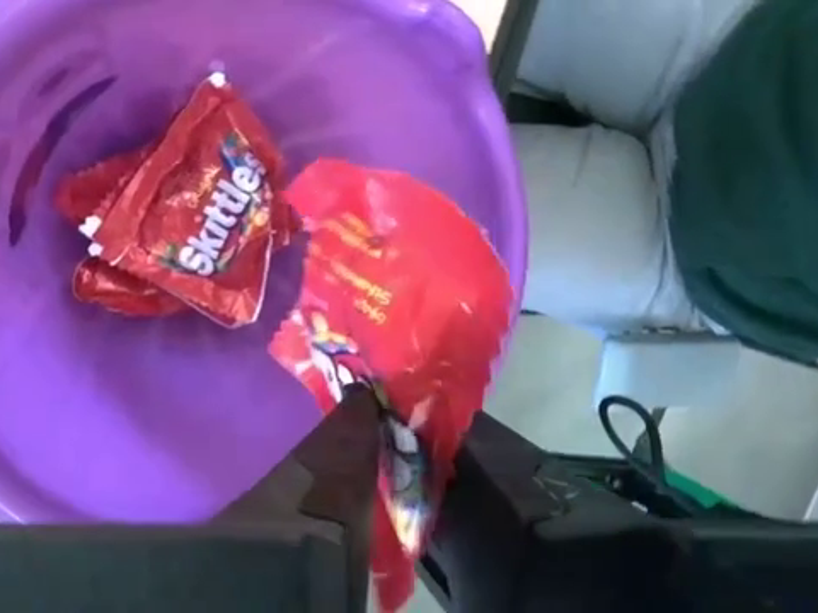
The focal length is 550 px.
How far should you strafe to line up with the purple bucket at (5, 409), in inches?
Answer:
left: 4 in
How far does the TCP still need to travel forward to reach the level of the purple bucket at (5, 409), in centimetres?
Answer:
~3 cm
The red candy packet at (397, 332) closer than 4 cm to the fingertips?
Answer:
yes
